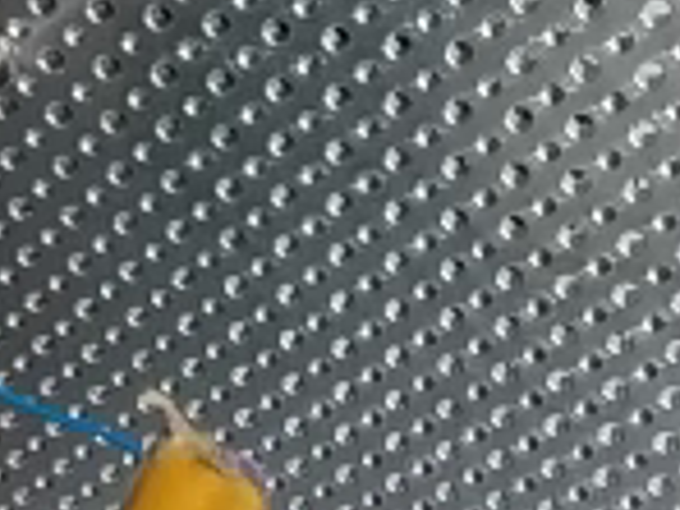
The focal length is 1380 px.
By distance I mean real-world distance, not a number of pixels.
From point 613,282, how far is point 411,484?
12.5 cm

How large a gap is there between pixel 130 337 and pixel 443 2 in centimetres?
18.8

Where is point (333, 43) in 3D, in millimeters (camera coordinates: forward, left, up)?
(446, 2, 68)

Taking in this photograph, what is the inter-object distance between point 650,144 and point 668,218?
0.027 meters

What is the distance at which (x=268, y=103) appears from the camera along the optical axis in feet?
1.523

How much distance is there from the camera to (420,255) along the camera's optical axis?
0.476m

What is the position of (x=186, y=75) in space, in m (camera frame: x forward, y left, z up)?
(0.468, 0.051, 0.059)

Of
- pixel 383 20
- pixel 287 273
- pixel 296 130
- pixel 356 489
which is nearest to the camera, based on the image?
pixel 383 20

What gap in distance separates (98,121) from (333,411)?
0.447 feet

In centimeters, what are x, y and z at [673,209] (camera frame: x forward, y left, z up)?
(43.9, -10.7, 1.5)

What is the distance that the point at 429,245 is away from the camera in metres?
0.474

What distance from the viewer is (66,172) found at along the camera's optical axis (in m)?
0.503

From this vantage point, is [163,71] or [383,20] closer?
[383,20]

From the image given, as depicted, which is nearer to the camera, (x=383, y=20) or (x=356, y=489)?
(x=383, y=20)

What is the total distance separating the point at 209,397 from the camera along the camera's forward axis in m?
0.537

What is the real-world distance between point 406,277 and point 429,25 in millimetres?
94

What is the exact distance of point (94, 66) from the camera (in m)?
0.476

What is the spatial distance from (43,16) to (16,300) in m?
0.121

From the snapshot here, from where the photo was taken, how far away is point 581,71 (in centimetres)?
42.5

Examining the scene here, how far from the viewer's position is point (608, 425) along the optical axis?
489 mm

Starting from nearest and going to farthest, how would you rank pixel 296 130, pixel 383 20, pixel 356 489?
1. pixel 383 20
2. pixel 296 130
3. pixel 356 489

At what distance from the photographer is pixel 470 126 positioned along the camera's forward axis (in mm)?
446
